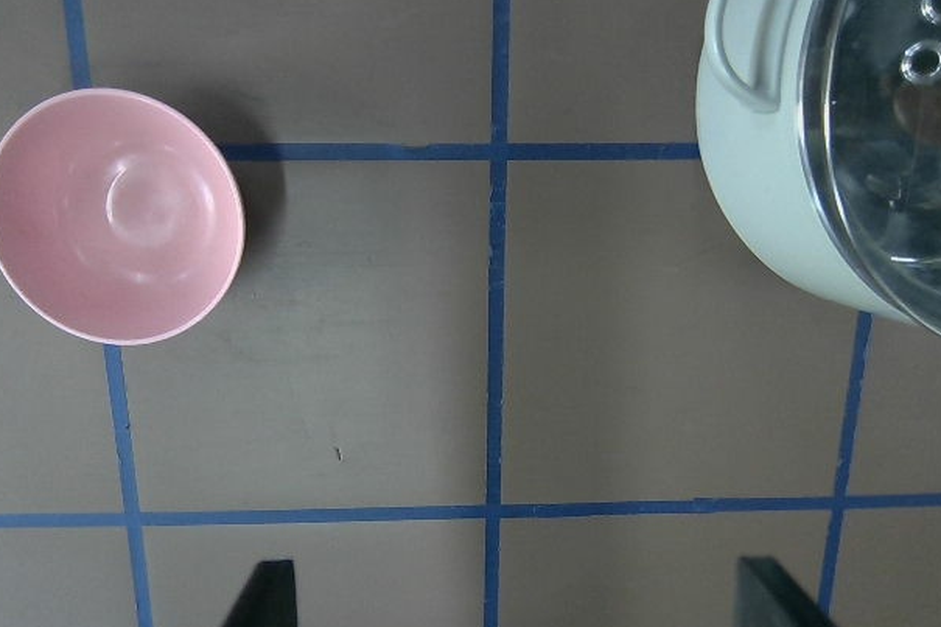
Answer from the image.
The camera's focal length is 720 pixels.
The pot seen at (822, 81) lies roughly 253 mm from the fingertips.
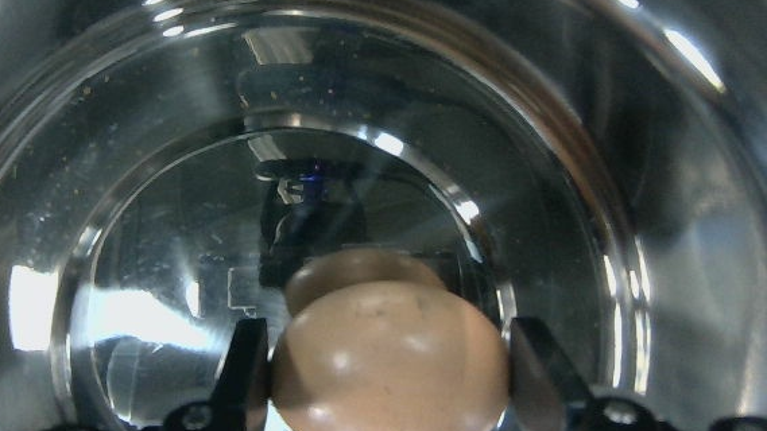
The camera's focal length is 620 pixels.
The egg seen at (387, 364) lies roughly 29 mm from the fingertips.
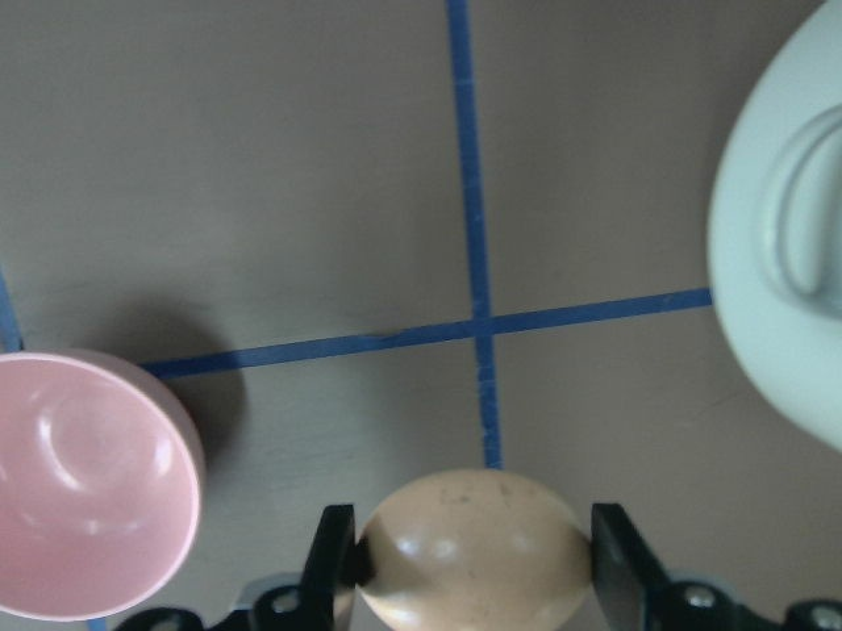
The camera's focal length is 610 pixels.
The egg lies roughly 17 mm from the fingertips.
